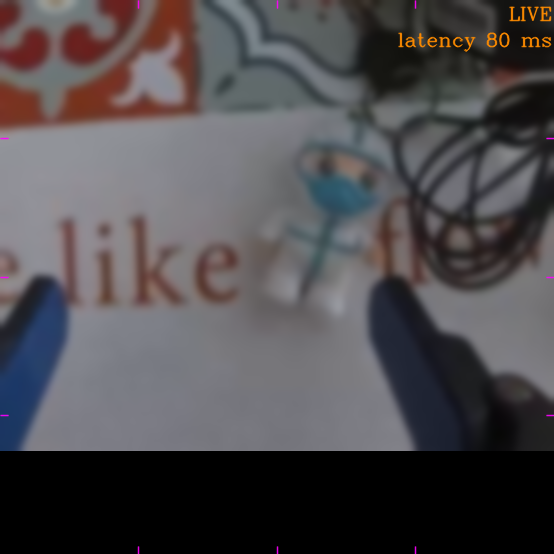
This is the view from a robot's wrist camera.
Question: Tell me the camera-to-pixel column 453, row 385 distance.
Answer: 3.3 in

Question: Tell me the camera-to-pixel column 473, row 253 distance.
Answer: 6.2 in

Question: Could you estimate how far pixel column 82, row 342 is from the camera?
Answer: 5.9 in

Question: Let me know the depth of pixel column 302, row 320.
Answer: 6.0 in

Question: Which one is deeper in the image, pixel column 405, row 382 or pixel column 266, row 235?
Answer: pixel column 266, row 235

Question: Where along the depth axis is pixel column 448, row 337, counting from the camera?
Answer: 3.7 in

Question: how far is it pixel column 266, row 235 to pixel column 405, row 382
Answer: 2.4 in

